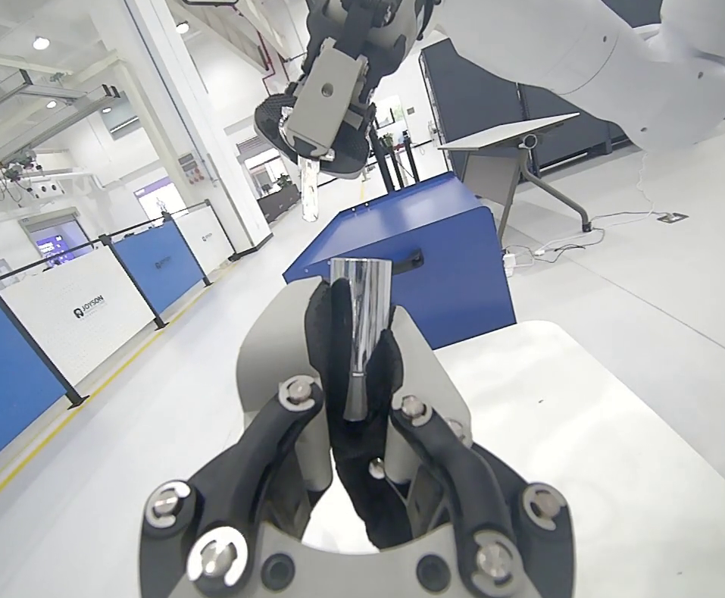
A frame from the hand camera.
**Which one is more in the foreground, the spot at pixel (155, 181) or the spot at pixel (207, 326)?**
spot at pixel (207, 326)

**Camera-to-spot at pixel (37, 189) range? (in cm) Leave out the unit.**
500

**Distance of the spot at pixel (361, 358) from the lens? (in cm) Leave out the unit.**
11

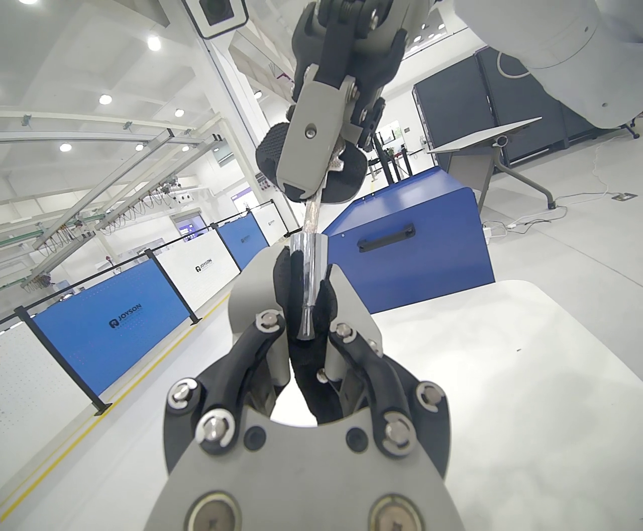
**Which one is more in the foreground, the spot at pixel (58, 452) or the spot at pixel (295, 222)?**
spot at pixel (58, 452)

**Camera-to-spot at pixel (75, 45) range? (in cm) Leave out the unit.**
281

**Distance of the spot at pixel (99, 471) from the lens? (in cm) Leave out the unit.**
143

